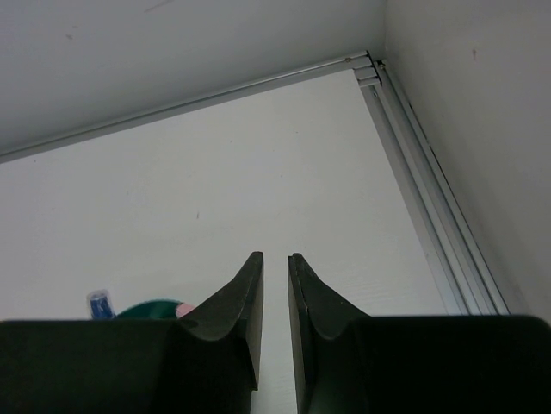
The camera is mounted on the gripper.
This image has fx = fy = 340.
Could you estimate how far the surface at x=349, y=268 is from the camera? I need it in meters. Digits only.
0.391
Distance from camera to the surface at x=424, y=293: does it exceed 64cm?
No
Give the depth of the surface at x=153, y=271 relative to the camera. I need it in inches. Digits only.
17.5
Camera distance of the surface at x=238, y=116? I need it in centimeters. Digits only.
55.5
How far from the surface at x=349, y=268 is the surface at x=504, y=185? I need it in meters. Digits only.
0.176
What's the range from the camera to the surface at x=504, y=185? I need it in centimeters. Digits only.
31.1
